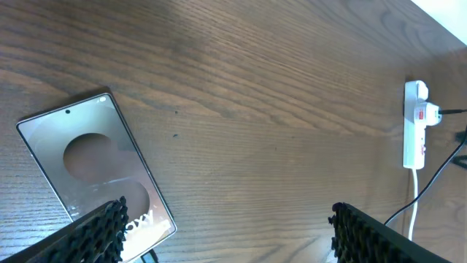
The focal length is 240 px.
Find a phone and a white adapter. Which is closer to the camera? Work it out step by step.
Phone: at (78, 138), depth ≈ 21.2 cm
White adapter: at (422, 115), depth ≈ 52.9 cm
Compare the depths: 21.2 < 52.9
Closer: phone
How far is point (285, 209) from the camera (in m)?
0.361
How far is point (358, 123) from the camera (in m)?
0.468
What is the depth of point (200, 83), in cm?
28.7
